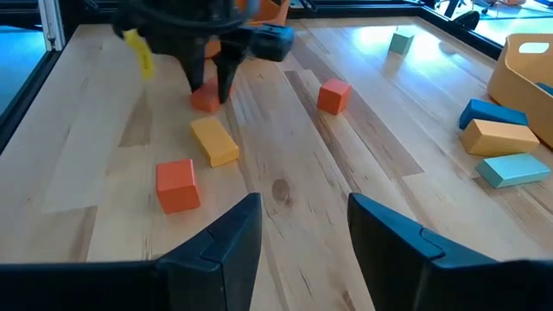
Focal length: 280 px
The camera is eight inches above the work surface.
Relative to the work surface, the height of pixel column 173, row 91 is zero inches.
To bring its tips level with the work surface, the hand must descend five inches.
